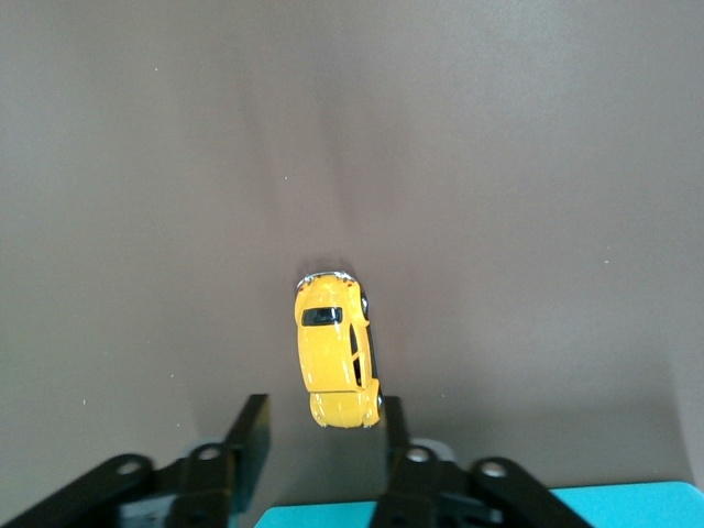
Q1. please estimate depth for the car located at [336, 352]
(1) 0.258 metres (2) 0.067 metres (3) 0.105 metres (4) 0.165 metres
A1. 1

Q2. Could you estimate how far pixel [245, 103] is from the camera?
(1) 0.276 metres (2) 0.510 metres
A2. 1

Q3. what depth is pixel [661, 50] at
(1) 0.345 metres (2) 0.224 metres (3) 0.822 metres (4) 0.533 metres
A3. 2

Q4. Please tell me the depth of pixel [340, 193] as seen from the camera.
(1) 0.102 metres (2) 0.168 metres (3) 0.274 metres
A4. 3

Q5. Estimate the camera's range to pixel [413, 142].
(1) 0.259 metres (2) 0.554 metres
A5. 1

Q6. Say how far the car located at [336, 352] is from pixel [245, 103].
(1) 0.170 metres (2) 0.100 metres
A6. 1

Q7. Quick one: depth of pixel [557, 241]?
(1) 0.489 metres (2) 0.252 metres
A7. 2

